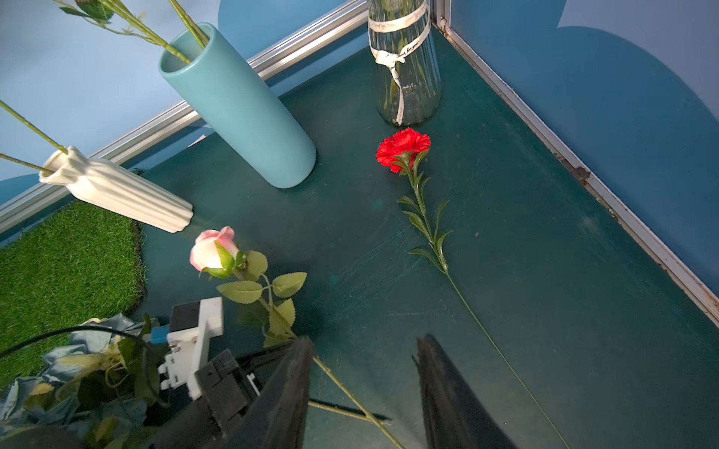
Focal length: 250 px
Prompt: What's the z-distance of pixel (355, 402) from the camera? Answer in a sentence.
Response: The distance between the lens and pixel (355, 402) is 0.288 meters.

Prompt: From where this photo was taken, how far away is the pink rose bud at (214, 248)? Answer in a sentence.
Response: From the lens, the pink rose bud at (214, 248) is about 0.315 meters away.

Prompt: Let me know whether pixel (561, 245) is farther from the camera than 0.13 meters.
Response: Yes.

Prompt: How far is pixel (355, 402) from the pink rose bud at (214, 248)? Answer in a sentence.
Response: distance from pixel (355, 402) to the pink rose bud at (214, 248) is roughly 0.240 meters

